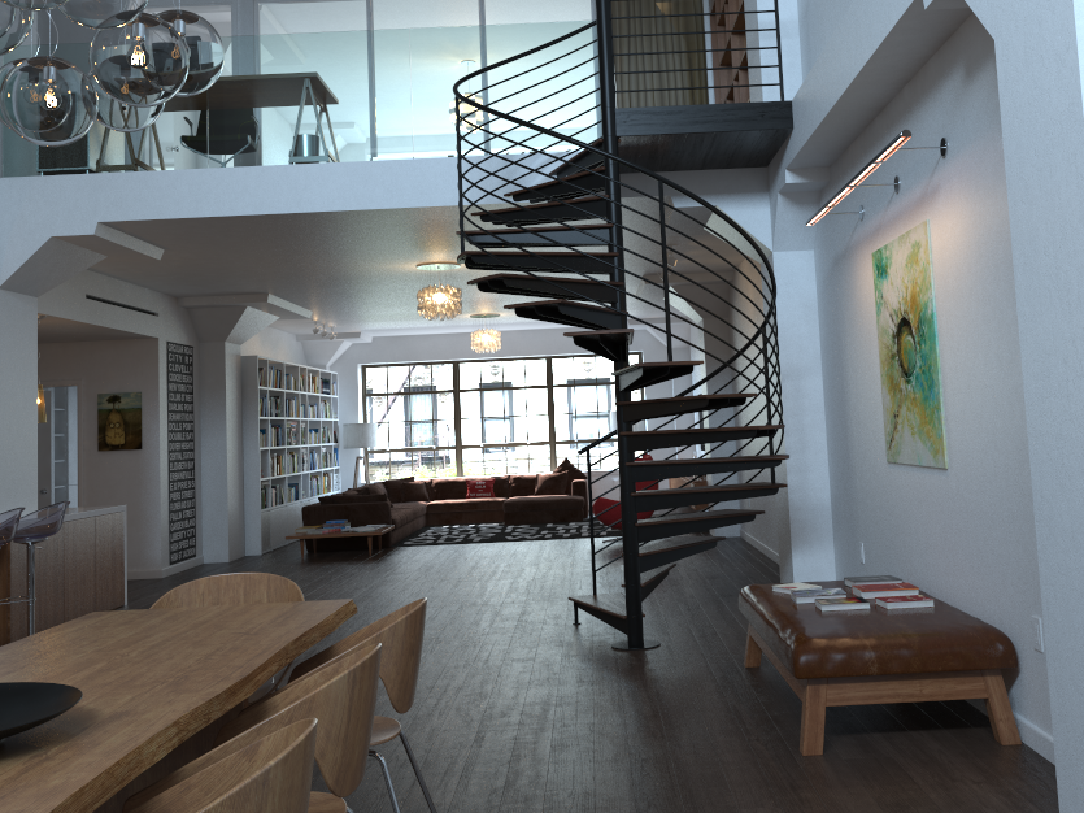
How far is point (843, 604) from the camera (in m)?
5.33
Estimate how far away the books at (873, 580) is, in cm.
597.0
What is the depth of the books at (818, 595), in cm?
560.7
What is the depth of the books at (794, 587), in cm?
592.4
